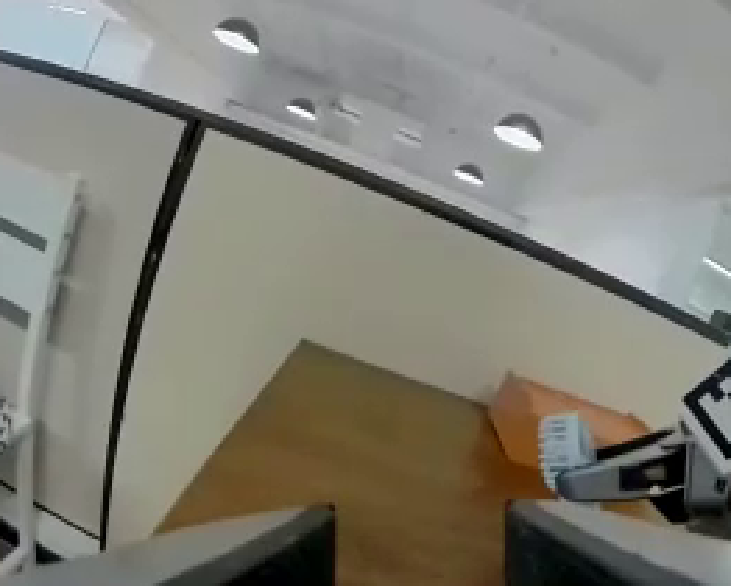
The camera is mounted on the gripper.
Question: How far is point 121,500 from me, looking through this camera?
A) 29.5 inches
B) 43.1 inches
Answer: A) 29.5 inches

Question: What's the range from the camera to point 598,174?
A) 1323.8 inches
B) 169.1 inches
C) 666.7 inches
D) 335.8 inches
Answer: B) 169.1 inches

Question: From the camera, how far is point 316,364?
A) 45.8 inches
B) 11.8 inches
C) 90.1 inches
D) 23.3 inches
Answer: D) 23.3 inches

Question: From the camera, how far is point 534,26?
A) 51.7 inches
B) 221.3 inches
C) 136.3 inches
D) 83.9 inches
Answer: C) 136.3 inches

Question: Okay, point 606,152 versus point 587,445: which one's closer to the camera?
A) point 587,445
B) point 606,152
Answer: A) point 587,445

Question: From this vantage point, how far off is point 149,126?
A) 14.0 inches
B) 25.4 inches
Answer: B) 25.4 inches

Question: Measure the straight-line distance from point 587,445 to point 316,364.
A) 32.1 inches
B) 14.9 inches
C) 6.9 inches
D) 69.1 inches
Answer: B) 14.9 inches

